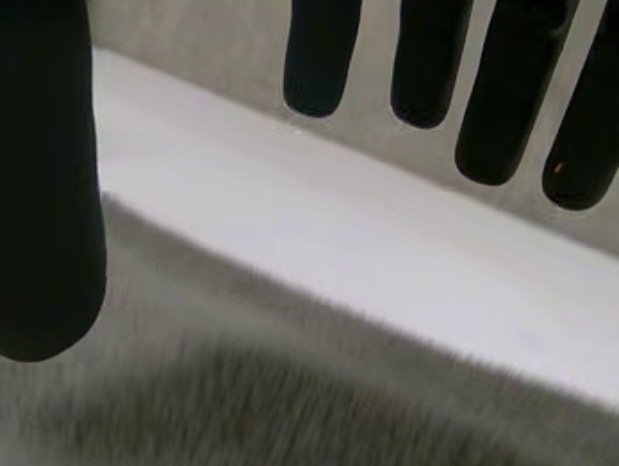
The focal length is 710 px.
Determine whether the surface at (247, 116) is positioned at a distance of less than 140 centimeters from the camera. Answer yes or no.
yes
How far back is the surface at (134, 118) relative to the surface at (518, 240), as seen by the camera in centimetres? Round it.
11 centimeters
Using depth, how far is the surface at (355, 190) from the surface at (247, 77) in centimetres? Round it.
23 centimeters
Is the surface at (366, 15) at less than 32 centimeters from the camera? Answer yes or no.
no
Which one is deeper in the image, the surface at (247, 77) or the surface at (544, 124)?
the surface at (247, 77)
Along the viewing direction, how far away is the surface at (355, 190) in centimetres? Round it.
61 centimeters
